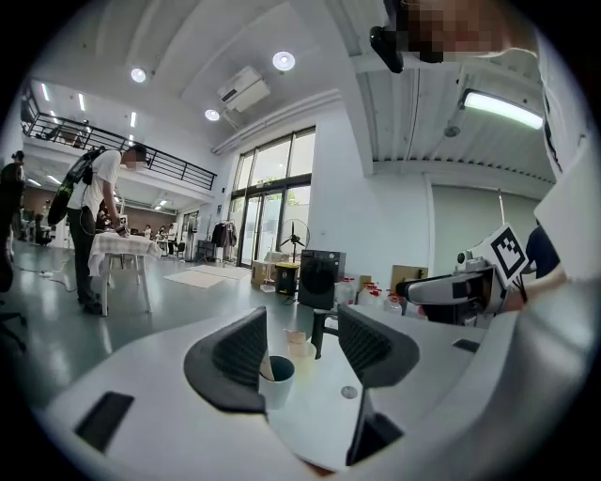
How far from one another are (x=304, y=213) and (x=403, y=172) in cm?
224.6

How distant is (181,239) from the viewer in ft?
18.782

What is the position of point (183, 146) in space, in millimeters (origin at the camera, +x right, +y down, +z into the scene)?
(-4362, -3496, 3779)

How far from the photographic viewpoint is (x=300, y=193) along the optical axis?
11.514 ft

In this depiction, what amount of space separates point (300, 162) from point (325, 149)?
87.2cm

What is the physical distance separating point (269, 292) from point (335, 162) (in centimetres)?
294.0

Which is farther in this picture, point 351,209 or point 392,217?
point 351,209

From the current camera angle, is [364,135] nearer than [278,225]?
Yes

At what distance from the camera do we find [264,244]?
12.783ft

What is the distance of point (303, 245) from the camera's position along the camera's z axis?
8.902ft

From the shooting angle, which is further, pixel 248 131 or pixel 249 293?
pixel 248 131

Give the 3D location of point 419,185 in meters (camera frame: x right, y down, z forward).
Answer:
(2.096, -0.964, 1.988)

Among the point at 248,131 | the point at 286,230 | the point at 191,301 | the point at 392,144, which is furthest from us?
the point at 248,131

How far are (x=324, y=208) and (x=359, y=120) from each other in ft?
5.684

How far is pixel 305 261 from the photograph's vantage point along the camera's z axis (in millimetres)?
2061

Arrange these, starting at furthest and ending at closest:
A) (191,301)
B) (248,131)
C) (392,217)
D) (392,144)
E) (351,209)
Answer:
(248,131) → (351,209) → (392,217) → (392,144) → (191,301)

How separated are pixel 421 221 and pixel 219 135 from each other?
24.064ft

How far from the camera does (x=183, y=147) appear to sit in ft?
12.438

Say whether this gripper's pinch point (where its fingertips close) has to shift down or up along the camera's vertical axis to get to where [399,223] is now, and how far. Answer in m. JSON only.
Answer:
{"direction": "up", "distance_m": 0.341}

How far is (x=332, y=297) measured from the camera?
1801 mm

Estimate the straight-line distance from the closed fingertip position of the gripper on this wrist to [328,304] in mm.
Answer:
1940

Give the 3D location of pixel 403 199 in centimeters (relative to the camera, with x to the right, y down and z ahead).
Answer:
(179.5, -70.7, 212.1)

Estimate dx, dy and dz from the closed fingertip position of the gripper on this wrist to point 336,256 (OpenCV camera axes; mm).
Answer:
(470, 176, 1742)

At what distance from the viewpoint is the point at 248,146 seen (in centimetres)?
447.8

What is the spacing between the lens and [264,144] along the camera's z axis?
4387 mm

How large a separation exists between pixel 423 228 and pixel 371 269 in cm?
113.0

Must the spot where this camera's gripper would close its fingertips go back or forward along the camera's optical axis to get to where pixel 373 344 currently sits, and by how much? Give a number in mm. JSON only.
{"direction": "back", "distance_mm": 51}
